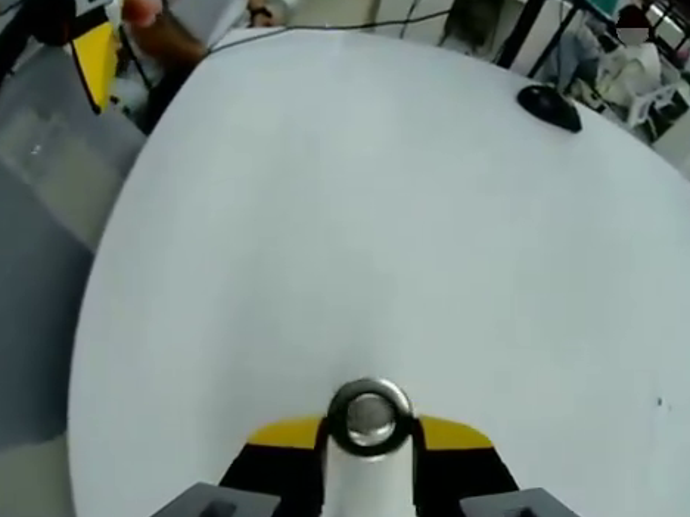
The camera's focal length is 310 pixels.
Given the large washer seen at 367,416 and the point at 535,242, the farther one from the lens is the point at 535,242.
The estimated depth of the point at 519,201 from the camera is 26.1 cm.
Between the point at 159,279 and the point at 412,130, the one more in the foreground is the point at 159,279.
From the lens, the point at 560,330 is about 21.4 cm away.
From the large washer seen at 367,416 to the point at 519,201 it is 24.7 cm.
